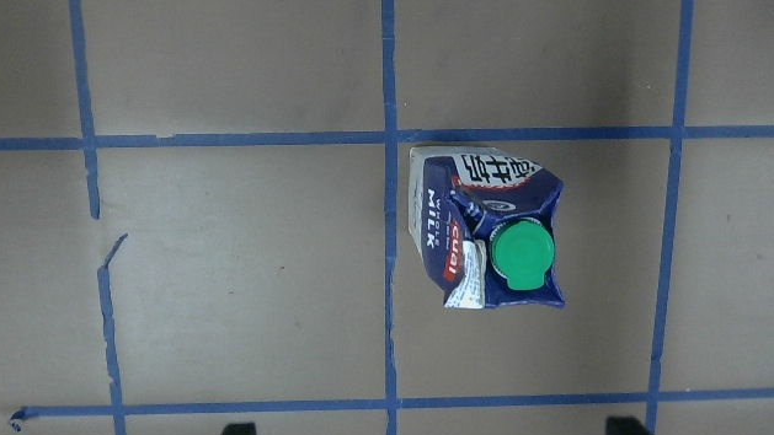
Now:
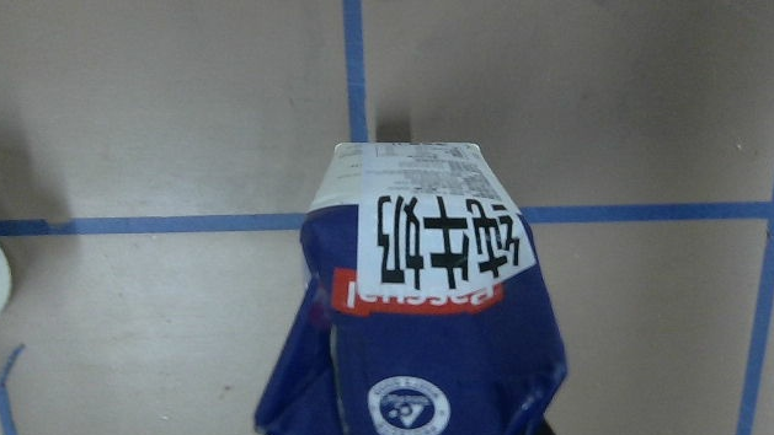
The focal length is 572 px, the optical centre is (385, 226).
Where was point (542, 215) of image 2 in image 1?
[515, 134]
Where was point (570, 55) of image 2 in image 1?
[533, 22]
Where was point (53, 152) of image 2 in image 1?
[167, 83]
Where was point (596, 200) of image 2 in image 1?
[552, 124]
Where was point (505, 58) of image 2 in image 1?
[490, 22]
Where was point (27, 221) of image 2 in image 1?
[142, 135]
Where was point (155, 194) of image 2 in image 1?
[240, 116]
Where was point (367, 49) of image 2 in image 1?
[396, 14]
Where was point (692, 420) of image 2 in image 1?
[625, 293]
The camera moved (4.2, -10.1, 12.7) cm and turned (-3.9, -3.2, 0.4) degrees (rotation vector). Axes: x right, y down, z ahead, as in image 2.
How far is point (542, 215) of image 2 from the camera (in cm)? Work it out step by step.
In image 1: (515, 134)
Lens distortion: small
With the camera's turn undone = (515, 134) rotated by (3.9, 3.2, -0.4) degrees = (550, 91)
Disparity in y = 91 - 215 = -124 px
Pixels from centre = 91 - 226 = -135 px
Depth = (focal length · move down - pixels from centre · move ahead) / disparity = (572 · (-10.1) - (-135) · 12.7) / (-124) = (-5777.2 - (-1714.5)) / (-124) = -4062.7 / (-124) = 32.8 cm
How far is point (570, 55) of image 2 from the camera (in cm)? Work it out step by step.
In image 1: (533, 22)
Lens distortion: small
With the camera's turn undone = (533, 22) rotated by (3.9, 3.2, -0.4) degrees = (571, -28)
Disparity in y = -28 - 55 = -83 px
Pixels from centre = -28 - 226 = -254 px
Depth = (focal length · move down - pixels from centre · move ahead) / disparity = (572 · (-10.1) - (-254) · 12.7) / (-83) = (-5777.2 - (-3225.8)) / (-83) = -2551.4 / (-83) = 30.7 cm
